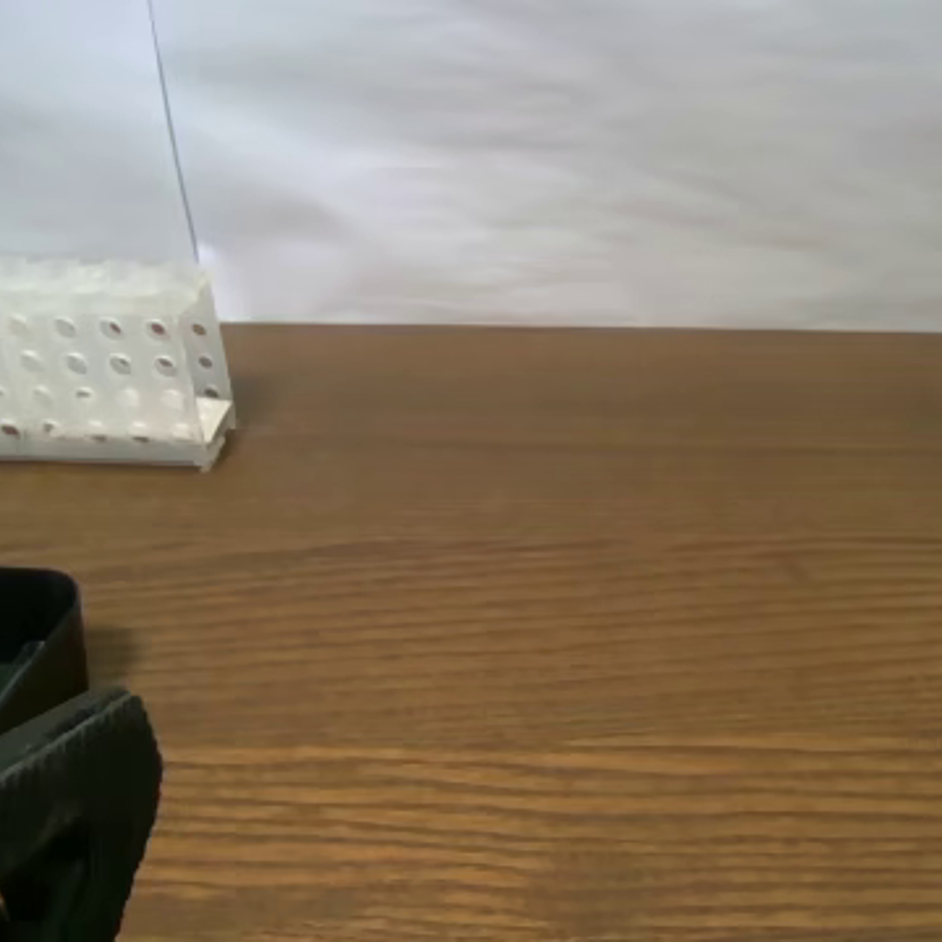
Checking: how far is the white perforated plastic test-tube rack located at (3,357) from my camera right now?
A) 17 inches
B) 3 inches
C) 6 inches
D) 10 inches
A) 17 inches
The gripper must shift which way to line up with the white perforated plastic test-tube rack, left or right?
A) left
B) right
A) left
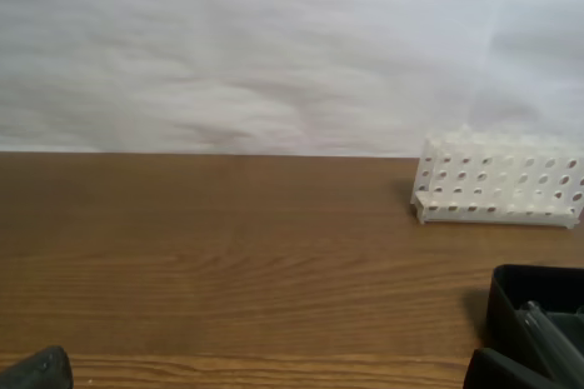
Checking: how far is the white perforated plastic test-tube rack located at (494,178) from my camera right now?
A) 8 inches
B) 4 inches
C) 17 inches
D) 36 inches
C) 17 inches
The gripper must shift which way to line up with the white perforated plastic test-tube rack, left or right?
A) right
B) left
A) right
